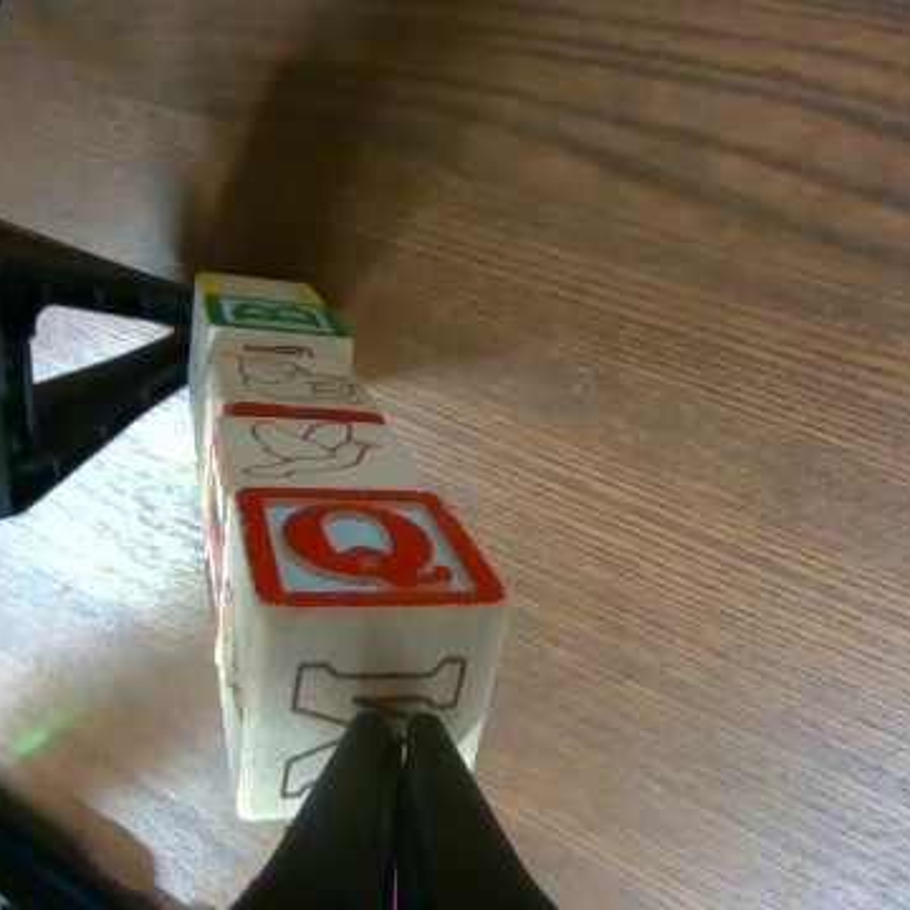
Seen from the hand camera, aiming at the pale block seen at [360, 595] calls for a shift up.
